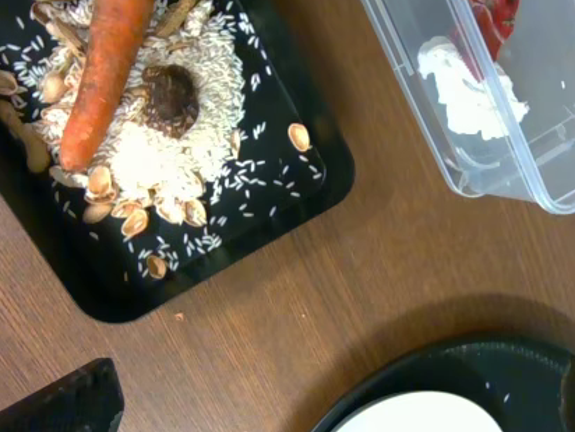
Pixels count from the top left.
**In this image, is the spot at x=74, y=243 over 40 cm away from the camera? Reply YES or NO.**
NO.

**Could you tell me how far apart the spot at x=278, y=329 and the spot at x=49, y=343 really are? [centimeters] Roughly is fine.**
My estimate is 15 cm.

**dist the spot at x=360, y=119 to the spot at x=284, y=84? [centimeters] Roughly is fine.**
roughly 6 cm

